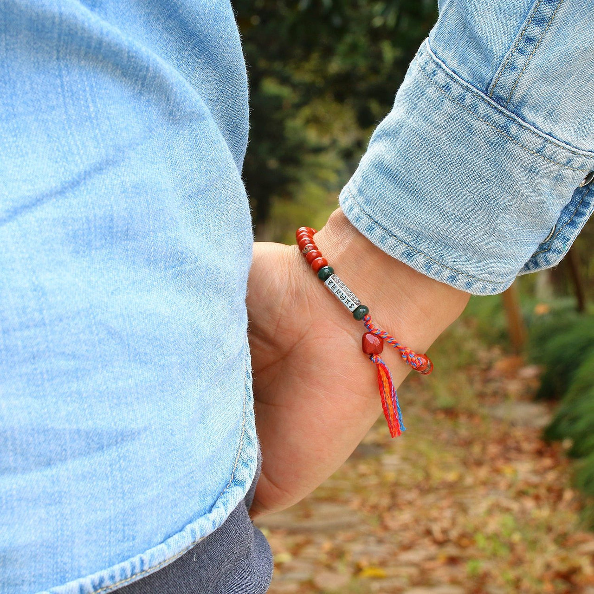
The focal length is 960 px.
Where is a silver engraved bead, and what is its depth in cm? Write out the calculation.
Location: (342, 292)
Endpoints: (328, 277), (356, 307)
Span in the image = √((356 - 328)² + (307 - 277)²) = 41 px
Physical span ≈ 1.9 cm
Distance from the camera = focal length × physical span / span in the image = 960 × 1.9 / 41 = 44.5 cm
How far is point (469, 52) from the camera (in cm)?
38.3
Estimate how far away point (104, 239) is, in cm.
33.3
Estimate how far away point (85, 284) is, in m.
0.329
